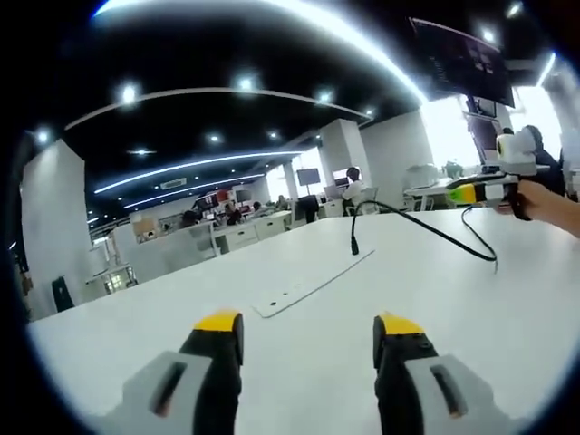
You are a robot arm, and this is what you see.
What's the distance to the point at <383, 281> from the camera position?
Approx. 29 centimetres.
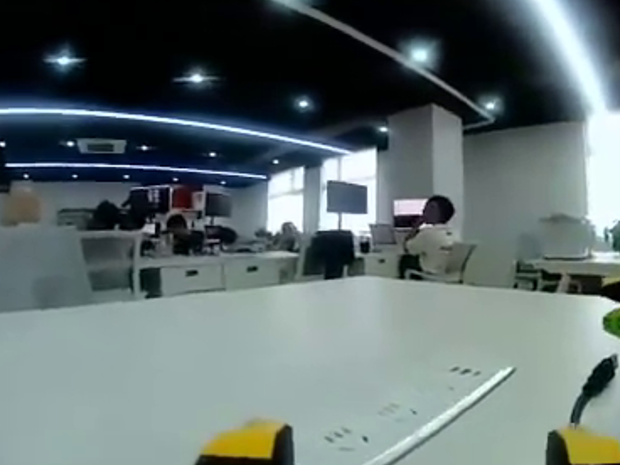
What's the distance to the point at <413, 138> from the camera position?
Approx. 406 centimetres.
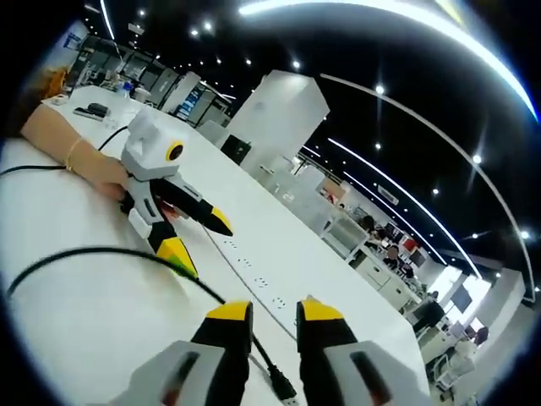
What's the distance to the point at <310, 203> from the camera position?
Approx. 107 centimetres.
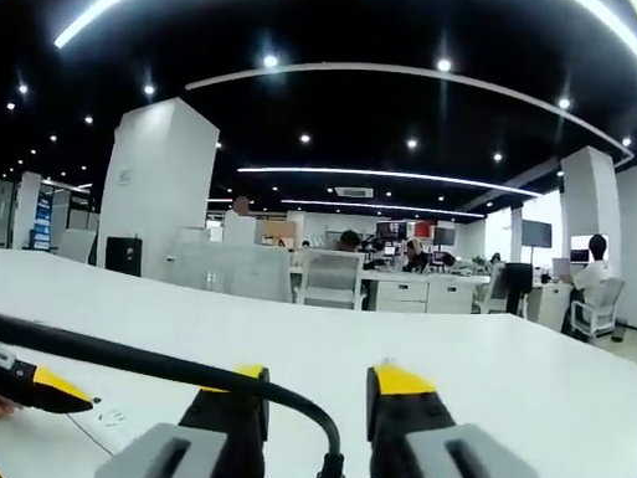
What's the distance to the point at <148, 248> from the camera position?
Approx. 221 centimetres.
